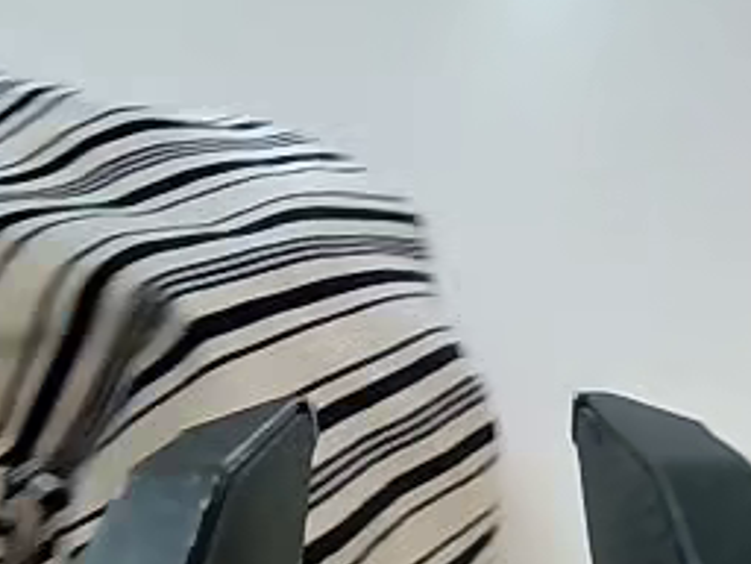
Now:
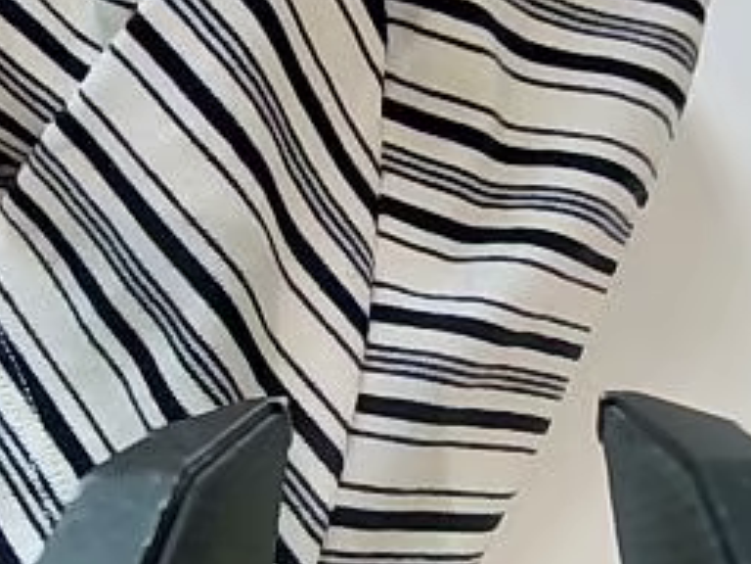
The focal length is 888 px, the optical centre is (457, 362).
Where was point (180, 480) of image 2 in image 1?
on the gripper
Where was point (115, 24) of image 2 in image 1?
out of view
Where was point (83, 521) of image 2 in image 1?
on the gripper
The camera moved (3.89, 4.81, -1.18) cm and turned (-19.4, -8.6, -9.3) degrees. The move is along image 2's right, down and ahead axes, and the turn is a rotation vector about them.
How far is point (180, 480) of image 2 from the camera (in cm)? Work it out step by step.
In image 1: it moves with the camera, so can't triangulate
Estimated depth ≈ 7.5 cm
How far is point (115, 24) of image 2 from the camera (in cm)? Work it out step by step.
In image 1: out of view, so can't triangulate
Estimated depth ≈ 15.7 cm
